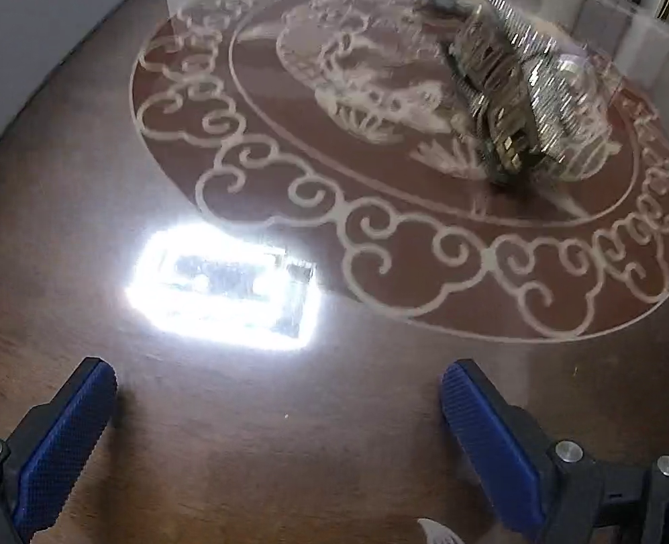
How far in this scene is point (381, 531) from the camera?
0.360 feet

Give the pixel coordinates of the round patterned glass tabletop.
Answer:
(285, 454)

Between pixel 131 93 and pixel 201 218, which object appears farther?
pixel 131 93

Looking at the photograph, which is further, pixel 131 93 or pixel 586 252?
pixel 131 93

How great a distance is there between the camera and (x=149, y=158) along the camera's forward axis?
0.564ft

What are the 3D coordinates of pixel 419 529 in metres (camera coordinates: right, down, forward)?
(0.030, 0.081, 0.111)

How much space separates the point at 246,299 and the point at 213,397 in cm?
3.7

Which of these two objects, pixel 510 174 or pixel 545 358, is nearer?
pixel 545 358

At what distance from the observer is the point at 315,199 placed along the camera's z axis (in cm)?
16.8

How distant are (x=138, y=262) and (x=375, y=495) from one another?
0.119 meters

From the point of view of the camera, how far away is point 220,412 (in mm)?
123

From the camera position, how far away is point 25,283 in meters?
0.135

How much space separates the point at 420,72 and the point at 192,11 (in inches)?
6.74

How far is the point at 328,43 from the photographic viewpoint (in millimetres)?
229

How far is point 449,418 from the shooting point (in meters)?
0.122

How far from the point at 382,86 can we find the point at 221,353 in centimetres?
16.4

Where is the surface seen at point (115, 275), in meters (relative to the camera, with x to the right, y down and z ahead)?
(-0.083, 0.002, 0.142)

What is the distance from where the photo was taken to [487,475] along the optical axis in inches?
3.51
